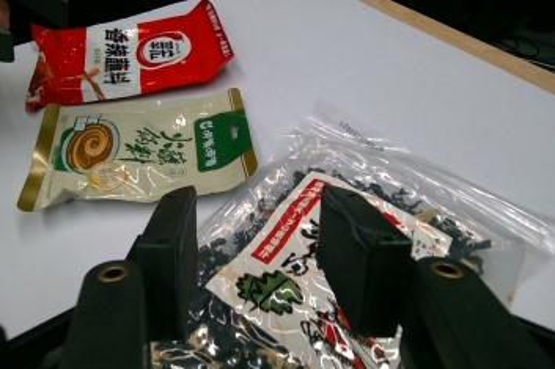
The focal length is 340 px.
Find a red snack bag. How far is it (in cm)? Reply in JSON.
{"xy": [134, 51], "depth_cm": 39.3}
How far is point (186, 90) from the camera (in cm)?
35.0
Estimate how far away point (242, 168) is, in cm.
25.4
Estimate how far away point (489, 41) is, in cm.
159.1
